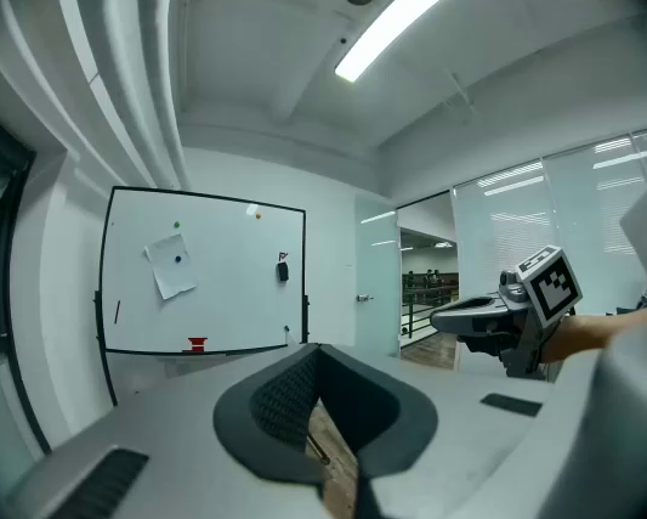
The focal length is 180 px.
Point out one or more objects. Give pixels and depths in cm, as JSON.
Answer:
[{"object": "small dark eraser", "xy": [283, 271], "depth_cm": 112.2}]

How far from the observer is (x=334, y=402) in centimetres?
8.6

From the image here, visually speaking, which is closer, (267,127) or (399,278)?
(267,127)

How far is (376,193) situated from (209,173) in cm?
229.6

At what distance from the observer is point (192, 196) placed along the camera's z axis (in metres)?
0.88

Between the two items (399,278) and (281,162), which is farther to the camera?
(399,278)

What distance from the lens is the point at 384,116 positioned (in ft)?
7.11

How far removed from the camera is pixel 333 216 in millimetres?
2240

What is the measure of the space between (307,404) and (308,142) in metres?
2.78

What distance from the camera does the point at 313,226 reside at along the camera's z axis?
82.33 inches

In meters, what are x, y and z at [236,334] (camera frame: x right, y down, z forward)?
(-0.506, 0.441, 0.964)

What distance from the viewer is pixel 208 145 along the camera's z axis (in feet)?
5.27

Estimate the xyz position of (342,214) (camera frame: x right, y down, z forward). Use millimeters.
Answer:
(252, -582, 2322)

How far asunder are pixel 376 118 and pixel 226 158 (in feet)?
7.06

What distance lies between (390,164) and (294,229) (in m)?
2.54

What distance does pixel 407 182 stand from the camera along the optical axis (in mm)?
2613

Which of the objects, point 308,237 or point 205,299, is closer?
point 205,299

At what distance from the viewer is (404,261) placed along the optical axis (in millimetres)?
3089
